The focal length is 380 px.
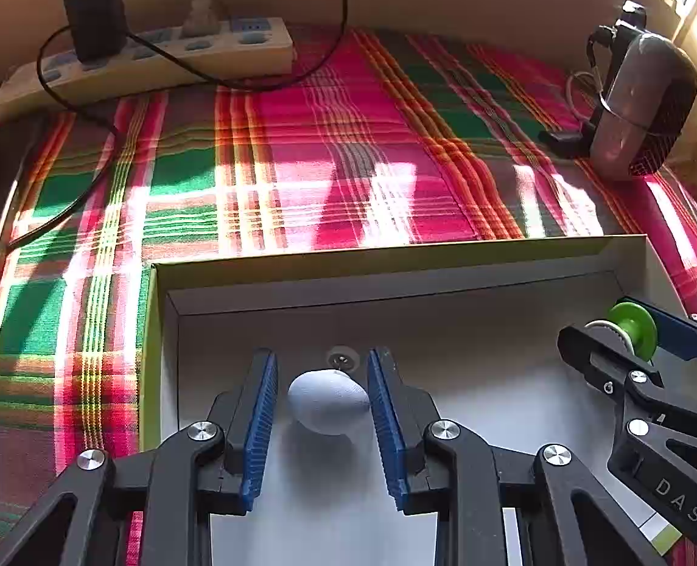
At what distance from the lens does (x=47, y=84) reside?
18.4 centimetres

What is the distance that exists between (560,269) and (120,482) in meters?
0.19

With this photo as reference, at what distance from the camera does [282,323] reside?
0.467 feet

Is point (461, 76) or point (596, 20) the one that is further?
point (596, 20)

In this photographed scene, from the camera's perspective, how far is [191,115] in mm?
209

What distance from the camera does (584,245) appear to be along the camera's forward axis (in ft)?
0.50

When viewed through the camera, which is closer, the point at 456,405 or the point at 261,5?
the point at 456,405

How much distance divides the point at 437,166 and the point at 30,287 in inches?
9.11

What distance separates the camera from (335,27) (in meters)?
0.33

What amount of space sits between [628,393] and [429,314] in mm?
89

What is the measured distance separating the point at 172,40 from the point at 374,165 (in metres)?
0.20

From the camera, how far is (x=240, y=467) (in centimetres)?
7.0

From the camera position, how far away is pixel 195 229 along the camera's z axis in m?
0.16

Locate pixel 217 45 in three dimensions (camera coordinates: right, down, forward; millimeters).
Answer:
(-94, -175, 223)

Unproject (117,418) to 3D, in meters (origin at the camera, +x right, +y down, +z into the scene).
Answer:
(-0.083, 0.051, 0.112)

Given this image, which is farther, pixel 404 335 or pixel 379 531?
pixel 404 335

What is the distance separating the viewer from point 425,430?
0.263ft
